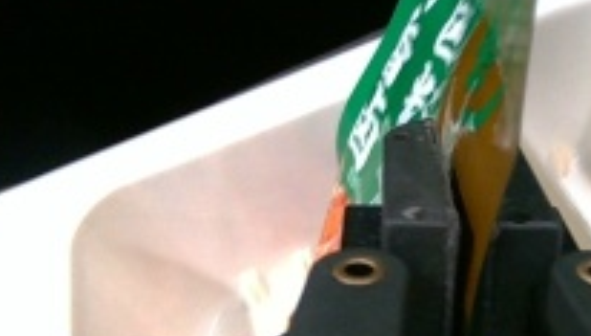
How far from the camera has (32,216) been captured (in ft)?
1.178

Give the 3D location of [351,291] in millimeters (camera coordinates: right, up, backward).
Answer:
(6, -13, -67)

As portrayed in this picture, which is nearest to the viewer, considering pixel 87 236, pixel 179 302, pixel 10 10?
pixel 87 236

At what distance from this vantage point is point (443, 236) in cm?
7.5

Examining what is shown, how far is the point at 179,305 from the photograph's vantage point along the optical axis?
0.860ft

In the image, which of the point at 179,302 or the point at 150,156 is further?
the point at 150,156

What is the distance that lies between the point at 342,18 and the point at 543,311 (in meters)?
0.931

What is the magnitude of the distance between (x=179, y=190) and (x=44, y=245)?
14.0 centimetres

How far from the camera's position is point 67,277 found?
213mm

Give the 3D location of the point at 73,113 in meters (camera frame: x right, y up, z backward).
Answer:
(-0.345, 0.088, -1.034)

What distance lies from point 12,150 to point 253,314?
0.916m

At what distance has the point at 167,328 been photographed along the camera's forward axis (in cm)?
25.4

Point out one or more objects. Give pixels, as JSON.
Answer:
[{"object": "packet", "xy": [457, 24]}]

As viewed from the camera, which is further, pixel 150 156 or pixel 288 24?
pixel 288 24

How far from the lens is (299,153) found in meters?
0.241

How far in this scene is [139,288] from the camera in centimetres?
24.4

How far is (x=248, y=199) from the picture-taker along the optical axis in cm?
25.1

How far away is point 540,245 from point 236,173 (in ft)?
0.577
